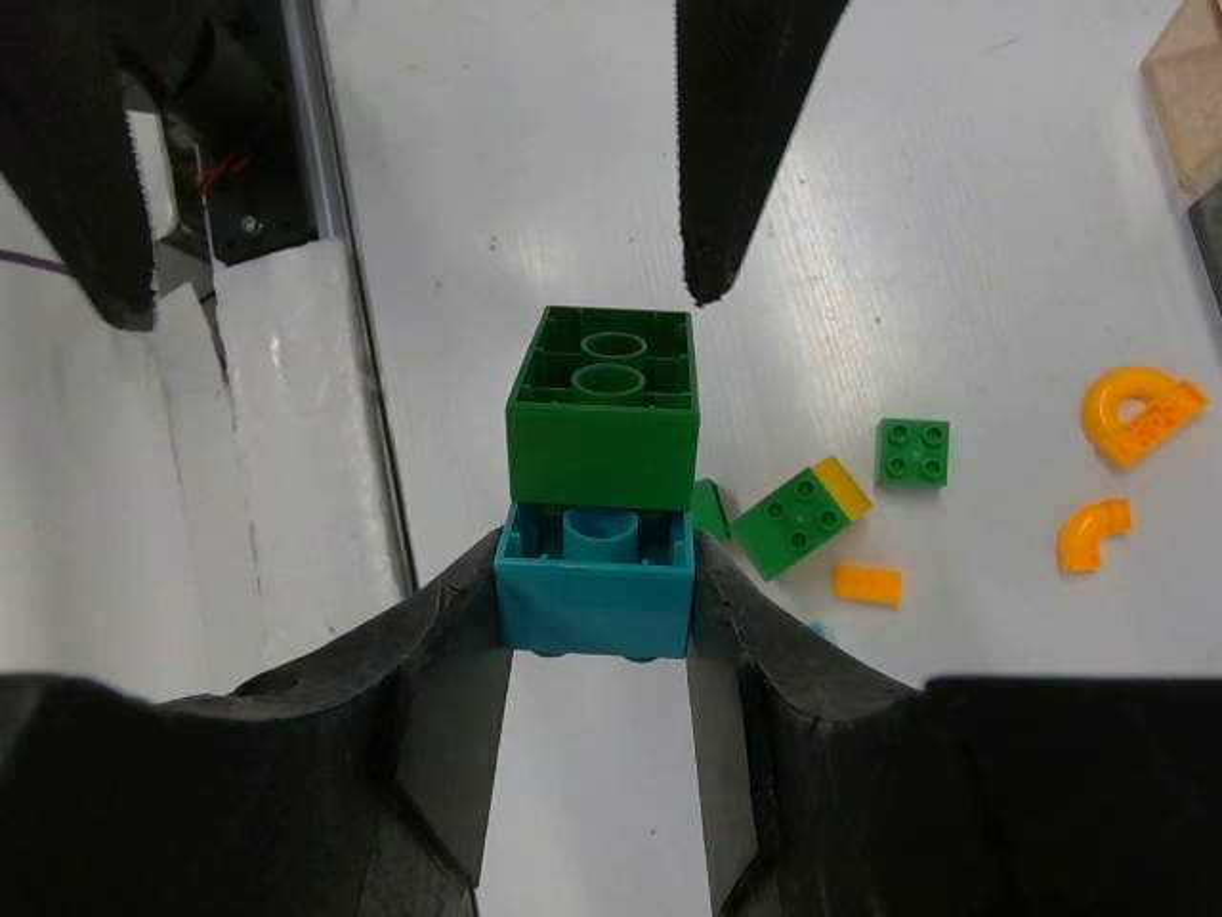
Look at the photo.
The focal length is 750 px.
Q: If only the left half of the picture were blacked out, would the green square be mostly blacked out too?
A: No.
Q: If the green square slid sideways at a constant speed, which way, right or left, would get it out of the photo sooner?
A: Right.
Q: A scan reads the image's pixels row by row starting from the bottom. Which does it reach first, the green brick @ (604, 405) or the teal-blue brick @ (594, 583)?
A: The teal-blue brick.
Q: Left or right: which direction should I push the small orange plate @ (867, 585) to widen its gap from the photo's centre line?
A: Right.
